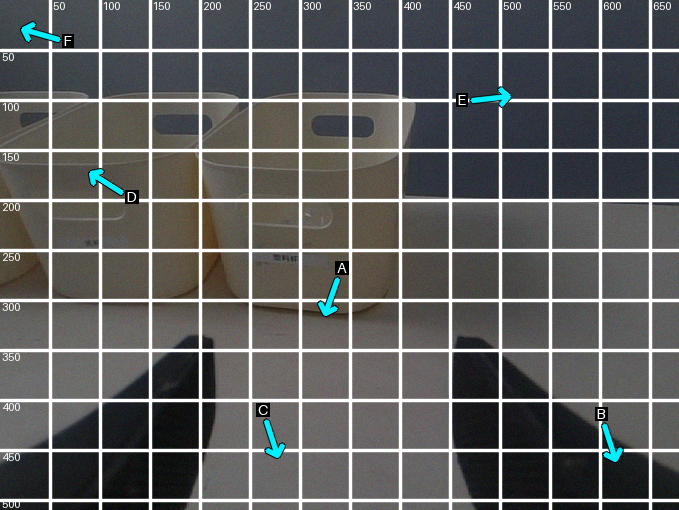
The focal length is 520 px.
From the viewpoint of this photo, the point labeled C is 0.34 metres away.
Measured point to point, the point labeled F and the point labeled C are 1.05 metres apart.
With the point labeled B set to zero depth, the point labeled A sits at 0.40 metres.
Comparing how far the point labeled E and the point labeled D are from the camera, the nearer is the point labeled D.
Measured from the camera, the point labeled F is 1.03 metres away.
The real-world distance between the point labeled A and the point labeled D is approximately 0.23 metres.
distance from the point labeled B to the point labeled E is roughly 0.91 metres
